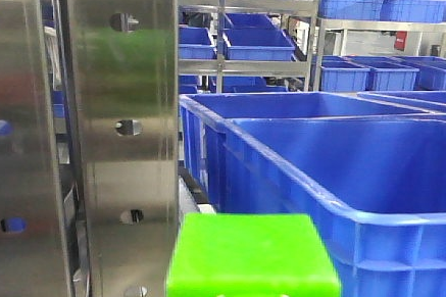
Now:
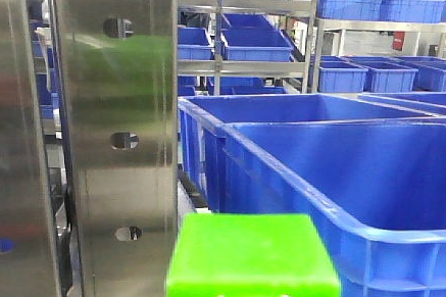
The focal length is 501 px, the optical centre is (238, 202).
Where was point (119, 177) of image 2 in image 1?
[124, 162]
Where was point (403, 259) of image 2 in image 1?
[390, 241]
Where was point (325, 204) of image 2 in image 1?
[320, 193]
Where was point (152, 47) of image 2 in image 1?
[155, 40]
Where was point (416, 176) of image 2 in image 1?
[413, 171]
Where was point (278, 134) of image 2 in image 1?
[277, 129]
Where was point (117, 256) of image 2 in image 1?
[122, 237]
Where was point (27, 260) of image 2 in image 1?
[38, 238]
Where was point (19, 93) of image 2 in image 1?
[33, 82]
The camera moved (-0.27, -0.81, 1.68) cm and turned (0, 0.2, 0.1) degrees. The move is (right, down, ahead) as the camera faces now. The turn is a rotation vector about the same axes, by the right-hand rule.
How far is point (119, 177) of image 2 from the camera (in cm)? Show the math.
Match in image 1: (124, 162)
Lens distortion: small
Without the rotation = (124, 162) rotated by (0, -0.2, -0.1) degrees = (122, 162)
Disparity in y = 162 - 177 = -15 px
Pixels from centre = 162 - 202 = -40 px
Depth = (focal length * move down - pixels from centre * move ahead) / disparity = (501 * (-0.81) - (-40) * 1.68) / (-15) = (-405.81 - (-67.2)) / (-15) = -338.61 / (-15) = 22.6 cm
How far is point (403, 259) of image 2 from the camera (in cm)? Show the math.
Match in image 1: (390, 241)
Lens distortion: small
Without the rotation = (390, 241) rotated by (0, -0.2, -0.1) degrees = (388, 241)
Disparity in y = 241 - 259 = -18 px
Pixels from centre = 241 - 202 = 39 px
Depth = (focal length * move down - pixels from centre * move ahead) / disparity = (501 * (-0.81) - 39 * 1.68) / (-18) = (-405.81 - 65.52) / (-18) = -471.33 / (-18) = 26.2 cm
